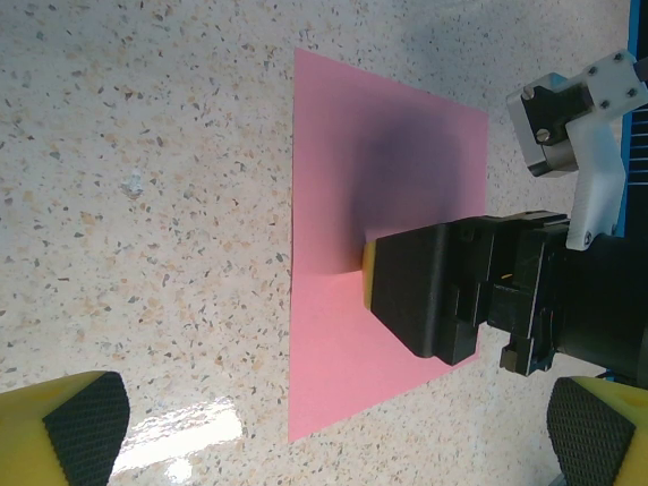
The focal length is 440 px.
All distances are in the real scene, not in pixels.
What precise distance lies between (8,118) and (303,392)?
167mm

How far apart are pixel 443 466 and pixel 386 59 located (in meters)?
0.281

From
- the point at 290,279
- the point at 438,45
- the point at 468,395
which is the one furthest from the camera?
the point at 468,395

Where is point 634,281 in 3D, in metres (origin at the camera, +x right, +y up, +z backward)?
(0.117, -0.014, -0.162)

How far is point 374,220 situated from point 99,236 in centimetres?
14.5

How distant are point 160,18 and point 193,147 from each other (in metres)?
0.048

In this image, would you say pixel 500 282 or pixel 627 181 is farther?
pixel 627 181

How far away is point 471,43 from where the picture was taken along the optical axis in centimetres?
30.9

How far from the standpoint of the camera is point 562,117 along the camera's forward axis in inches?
7.04

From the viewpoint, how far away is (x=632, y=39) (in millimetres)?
613

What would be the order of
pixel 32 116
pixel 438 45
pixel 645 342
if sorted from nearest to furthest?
pixel 32 116 < pixel 645 342 < pixel 438 45

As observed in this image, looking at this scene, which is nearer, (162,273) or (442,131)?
(162,273)

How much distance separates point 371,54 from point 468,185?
129mm

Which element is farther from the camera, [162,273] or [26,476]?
[162,273]

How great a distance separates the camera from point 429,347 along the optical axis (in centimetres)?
19.1

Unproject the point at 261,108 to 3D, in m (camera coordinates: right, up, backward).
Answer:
(-0.028, 0.059, -0.193)

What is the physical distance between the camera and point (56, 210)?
14.2 cm

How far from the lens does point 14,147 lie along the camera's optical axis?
13.4 centimetres

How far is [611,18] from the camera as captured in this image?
532 millimetres

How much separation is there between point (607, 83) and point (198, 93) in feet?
0.530

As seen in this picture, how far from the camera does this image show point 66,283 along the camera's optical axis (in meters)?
0.146

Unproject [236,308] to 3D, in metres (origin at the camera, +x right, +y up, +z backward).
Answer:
(-0.038, -0.028, -0.192)

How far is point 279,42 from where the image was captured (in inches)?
7.74
